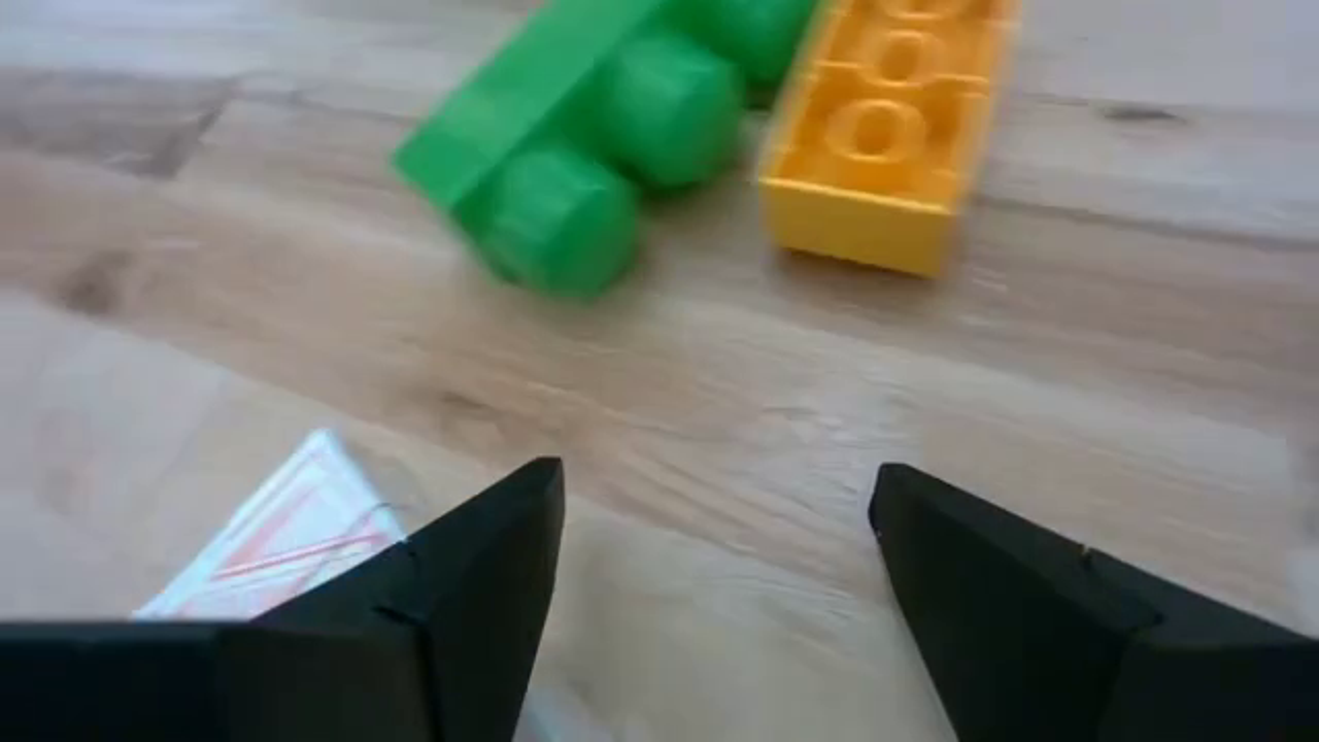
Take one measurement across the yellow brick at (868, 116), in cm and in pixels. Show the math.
True span ≈ 3.4 cm
Edges: (784, 95), (982, 145)
Span in pixels = √((982 - 784)² + (145 - 95)²) = 204 px
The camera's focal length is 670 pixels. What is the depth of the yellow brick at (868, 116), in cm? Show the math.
Depth = focal length · true span / span in pixels = 670 · 3.4 / 204 = 11.2 cm
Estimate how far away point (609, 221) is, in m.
0.12
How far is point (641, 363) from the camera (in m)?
0.12
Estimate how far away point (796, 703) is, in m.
0.09
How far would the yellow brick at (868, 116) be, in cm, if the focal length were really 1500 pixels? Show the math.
Depth = focal length · true span / span in pixels = 1500 · 3.4 / 204 = 25.0 cm
